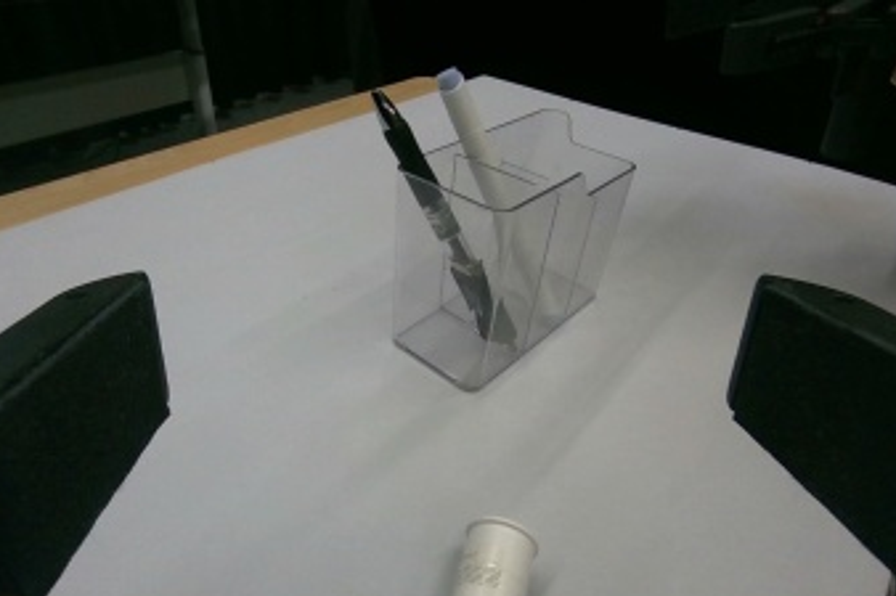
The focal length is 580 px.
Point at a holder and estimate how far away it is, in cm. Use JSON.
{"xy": [536, 205], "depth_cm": 24.1}
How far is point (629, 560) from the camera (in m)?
0.222
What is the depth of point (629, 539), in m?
0.229
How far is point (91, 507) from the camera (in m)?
0.067
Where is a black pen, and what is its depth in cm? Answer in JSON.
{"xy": [465, 268], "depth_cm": 25.4}
